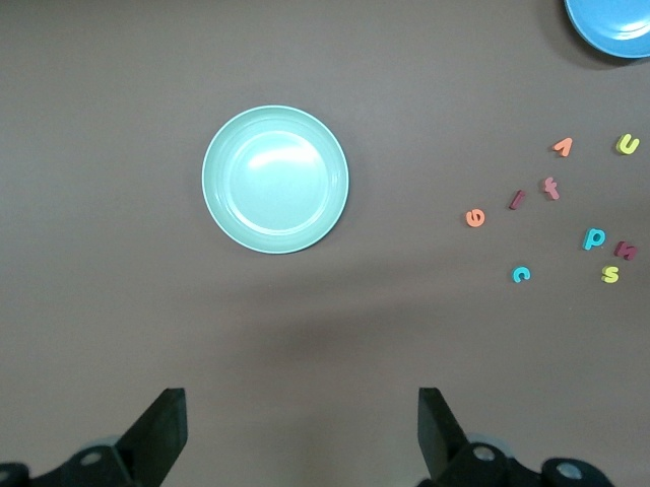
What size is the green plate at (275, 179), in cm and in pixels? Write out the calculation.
Actual span ≈ 20.0 cm
Opposite edges: (275, 106), (275, 254)
Span in the image = 254 - 106 = 148 px
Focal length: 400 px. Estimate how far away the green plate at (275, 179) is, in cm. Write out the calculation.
Distance = focal length * actual span / span in the image = 400 * 20.0 / 148 = 54.1 cm
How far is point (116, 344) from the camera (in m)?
0.588
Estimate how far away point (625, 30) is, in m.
0.519
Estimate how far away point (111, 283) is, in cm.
57.4
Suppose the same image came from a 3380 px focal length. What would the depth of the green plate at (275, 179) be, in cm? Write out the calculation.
Distance = focal length * actual span / span in the image = 3380 * 20.0 / 148 = 456.8 cm
